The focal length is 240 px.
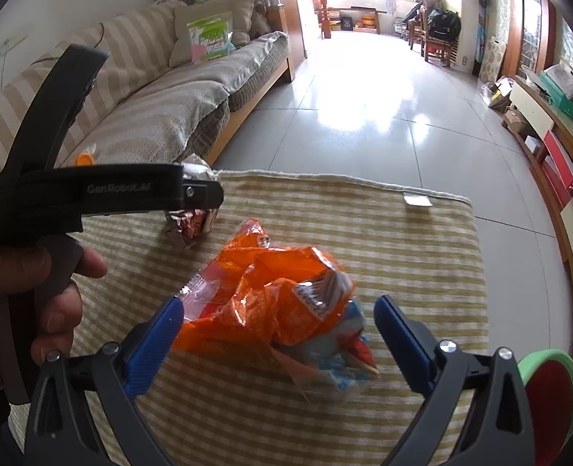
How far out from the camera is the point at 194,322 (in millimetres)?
116

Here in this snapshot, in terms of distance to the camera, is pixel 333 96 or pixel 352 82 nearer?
pixel 333 96

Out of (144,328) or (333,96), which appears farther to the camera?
(333,96)

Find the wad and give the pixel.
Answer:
(191, 223)

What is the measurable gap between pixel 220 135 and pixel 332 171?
0.42 meters

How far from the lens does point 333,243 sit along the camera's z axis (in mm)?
174

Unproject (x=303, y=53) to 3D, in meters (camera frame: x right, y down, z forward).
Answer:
(0.167, -1.584, 1.651)

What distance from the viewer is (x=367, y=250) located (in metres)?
0.17

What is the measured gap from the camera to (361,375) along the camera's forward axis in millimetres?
105

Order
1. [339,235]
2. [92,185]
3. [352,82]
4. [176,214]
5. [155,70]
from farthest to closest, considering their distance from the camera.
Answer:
[352,82]
[155,70]
[339,235]
[176,214]
[92,185]

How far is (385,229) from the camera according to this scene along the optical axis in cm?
17.5

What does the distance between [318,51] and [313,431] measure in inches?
106.70

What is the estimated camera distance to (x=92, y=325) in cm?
15.5

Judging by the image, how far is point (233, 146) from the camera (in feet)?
3.39

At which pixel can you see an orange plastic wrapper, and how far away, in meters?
(268, 300), 0.100 meters

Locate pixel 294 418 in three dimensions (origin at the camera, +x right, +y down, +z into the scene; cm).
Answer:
(0.6, 11.2, 11.1)

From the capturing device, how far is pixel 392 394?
0.11m

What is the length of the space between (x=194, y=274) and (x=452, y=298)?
7.69 inches

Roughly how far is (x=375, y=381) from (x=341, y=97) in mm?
1426
